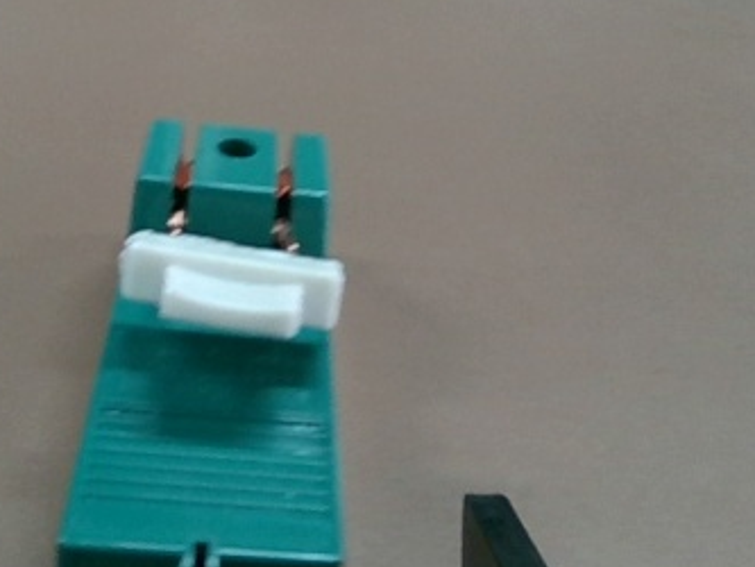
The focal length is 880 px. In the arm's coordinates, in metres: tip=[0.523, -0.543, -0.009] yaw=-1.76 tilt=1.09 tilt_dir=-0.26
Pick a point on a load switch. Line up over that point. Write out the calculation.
Load switch: at (209, 459)
Where the gripper would land: (208, 516)
Gap right in the picture ≈ -0.001 m
Gap up in the picture ≈ -0.011 m, after correcting for the viewing angle (in raw pixels, the point is above the landing spot)
Picture right, in the arm's axes = (cos(yaw), sin(yaw)) = (cos(-1.76), sin(-1.76)) = (-0.188, -0.982)
Picture up, in the arm's axes = (-sin(yaw), cos(yaw)) = (0.982, -0.188)
Move = gap right · picture right + gap up · picture up = -0.001 · (-0.188, -0.982) + (-0.011) · (0.982, -0.188) = (-0.011, 0.003) m
Target = tip + move = (0.523, -0.543) + (-0.011, 0.003) = (0.512, -0.540) m
Length of the move = √((-0.011)² + 0.003²) = 0.011 m
Lined up before the move (within 0.02 m)? 0.011 < 0.02, so yes
